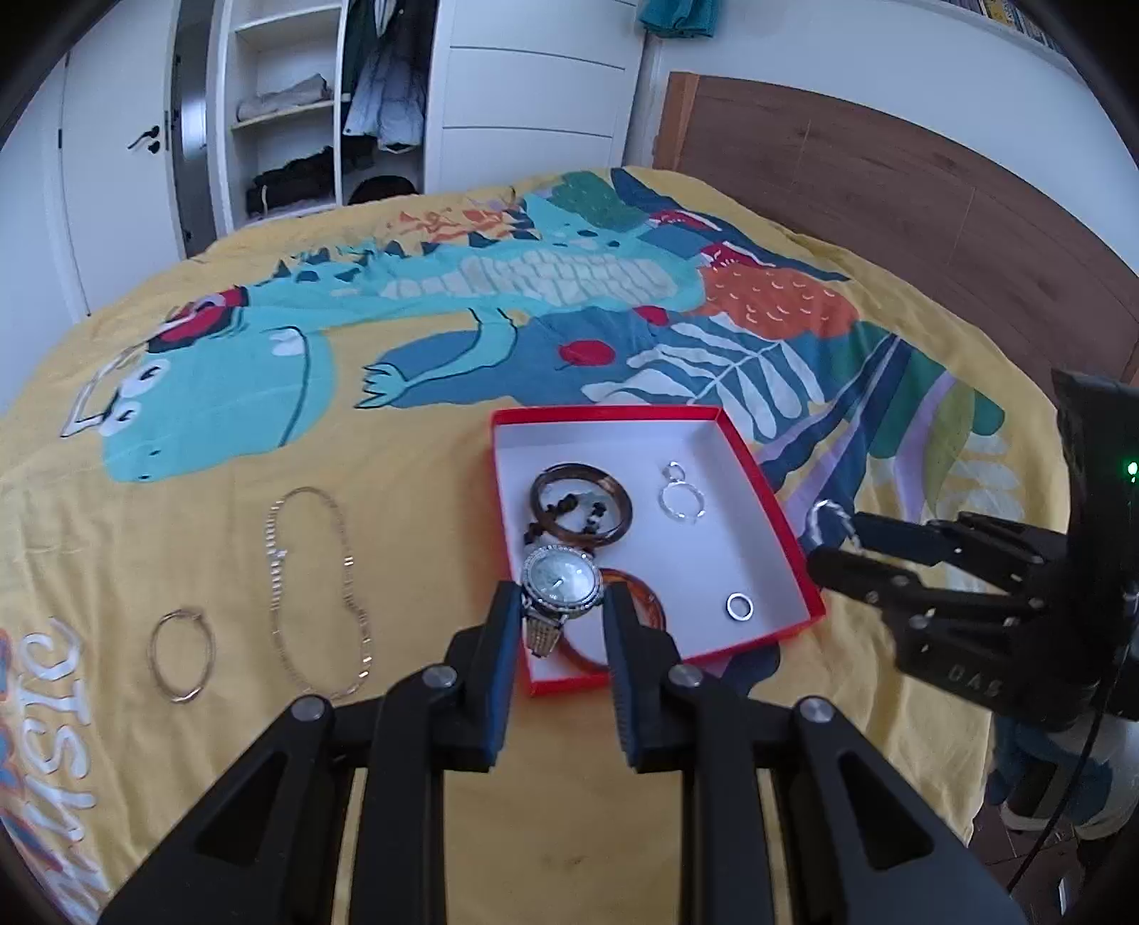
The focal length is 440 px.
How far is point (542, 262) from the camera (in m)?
0.63
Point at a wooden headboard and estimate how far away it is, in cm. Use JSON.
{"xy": [868, 181], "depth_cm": 61.2}
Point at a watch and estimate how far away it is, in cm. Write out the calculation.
Location: (563, 585)
Edge pixels: (522, 568), (575, 617)
Size in pixels = √((575 - 522)² + (617 - 568)²) = 72 px
Actual size ≈ 2.1 cm
Distance from the camera = focal length × actual size / size in pixels = 440 × 2.1 / 72 = 12.8 cm
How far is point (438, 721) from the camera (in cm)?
7.0
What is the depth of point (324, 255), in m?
0.59
